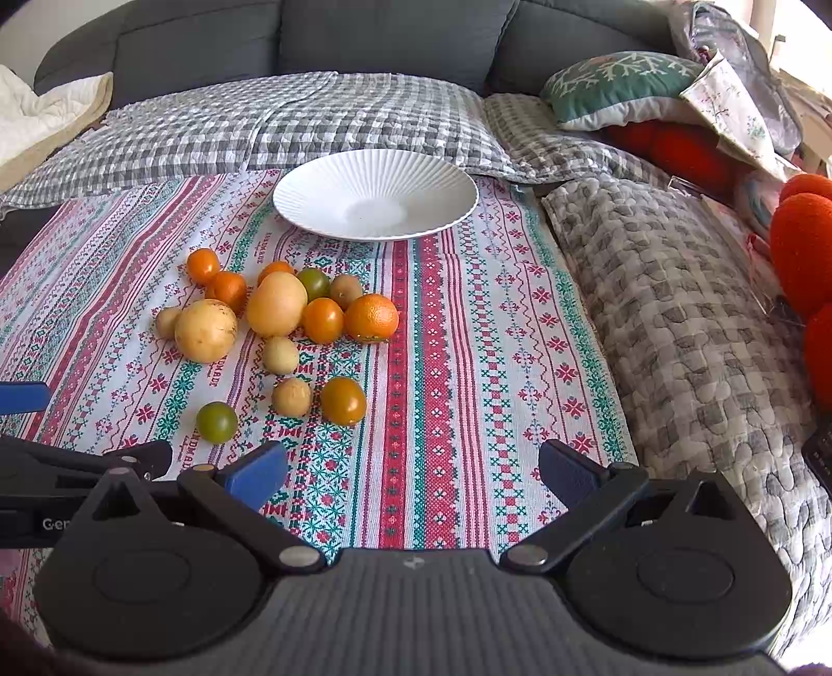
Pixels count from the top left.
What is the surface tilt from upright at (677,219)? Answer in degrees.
86 deg.
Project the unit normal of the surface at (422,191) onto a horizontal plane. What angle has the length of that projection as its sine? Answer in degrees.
27 deg.
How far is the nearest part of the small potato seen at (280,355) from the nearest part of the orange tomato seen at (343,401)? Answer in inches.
1.2 inches.
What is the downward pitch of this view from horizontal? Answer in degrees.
48 deg.
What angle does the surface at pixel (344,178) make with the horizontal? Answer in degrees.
26 deg.
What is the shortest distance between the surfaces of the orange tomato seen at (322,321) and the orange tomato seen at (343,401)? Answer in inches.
1.7 inches.
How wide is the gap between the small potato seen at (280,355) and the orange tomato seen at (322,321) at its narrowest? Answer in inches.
0.7 inches.
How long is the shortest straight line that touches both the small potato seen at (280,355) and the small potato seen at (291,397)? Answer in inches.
0.7 inches.
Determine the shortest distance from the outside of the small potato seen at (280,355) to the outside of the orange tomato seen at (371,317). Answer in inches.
1.6 inches.
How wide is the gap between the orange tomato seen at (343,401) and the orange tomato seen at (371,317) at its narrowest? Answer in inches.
1.6 inches.
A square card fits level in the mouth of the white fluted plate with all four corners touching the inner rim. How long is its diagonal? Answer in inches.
7.7 inches.
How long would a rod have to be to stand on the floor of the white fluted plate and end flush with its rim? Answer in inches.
1.4 inches.
